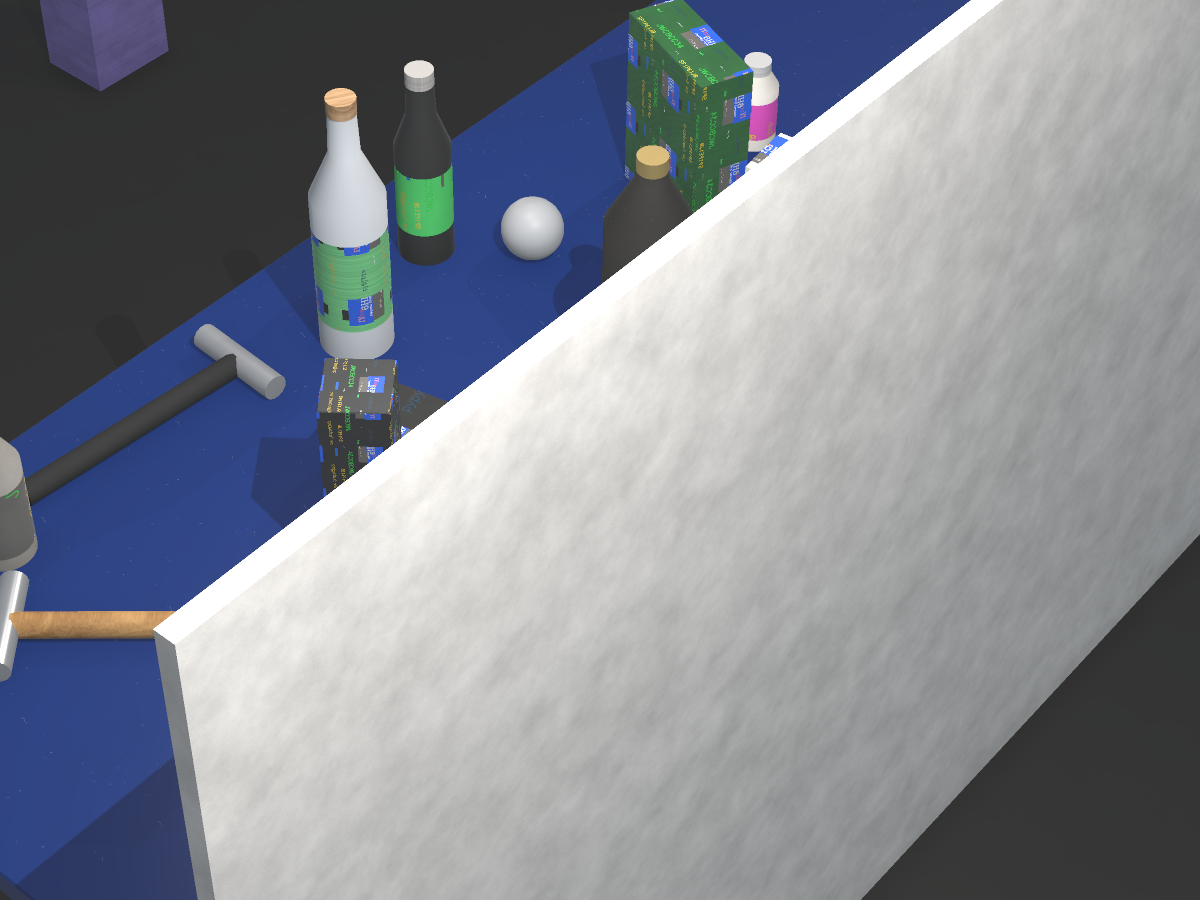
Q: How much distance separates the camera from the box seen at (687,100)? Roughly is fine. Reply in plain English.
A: About 255 centimetres.
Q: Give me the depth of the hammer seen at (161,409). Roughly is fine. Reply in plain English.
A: Approximately 245 centimetres.
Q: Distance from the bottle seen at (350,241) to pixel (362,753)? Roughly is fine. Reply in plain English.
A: My estimate is 73 centimetres.
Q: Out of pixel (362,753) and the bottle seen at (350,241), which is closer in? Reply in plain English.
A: Pixel (362,753).
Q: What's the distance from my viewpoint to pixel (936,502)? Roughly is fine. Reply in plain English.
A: 254 centimetres from the camera.
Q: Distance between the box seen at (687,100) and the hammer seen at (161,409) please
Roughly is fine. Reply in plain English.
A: Approximately 62 centimetres.
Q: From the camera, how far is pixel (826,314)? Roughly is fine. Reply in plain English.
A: Depth: 211 centimetres.
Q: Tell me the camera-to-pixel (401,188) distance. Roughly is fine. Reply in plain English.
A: Pixel (401,188) sits about 258 centimetres away.
